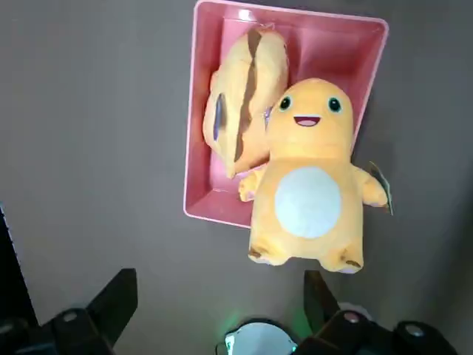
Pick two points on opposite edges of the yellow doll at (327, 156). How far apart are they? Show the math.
Actual size ≈ 21.0 cm
Edge pixels: (288, 257), (349, 100)
Size in pixels = √((349 − 288)² + (257 − 100)²) = 168 px
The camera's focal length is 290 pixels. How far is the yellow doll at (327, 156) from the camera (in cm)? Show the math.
Distance from the camera = focal length × actual size ÷ size in pixels = 290 × 21.0 ÷ 168 = 36.2 cm
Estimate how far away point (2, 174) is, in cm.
64.4
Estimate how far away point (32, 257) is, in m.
0.728
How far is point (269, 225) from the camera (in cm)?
35.7
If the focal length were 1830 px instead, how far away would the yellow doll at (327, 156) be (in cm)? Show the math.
Distance from the camera = focal length × actual size ÷ size in pixels = 1830 × 21.0 ÷ 168 = 228.8 cm
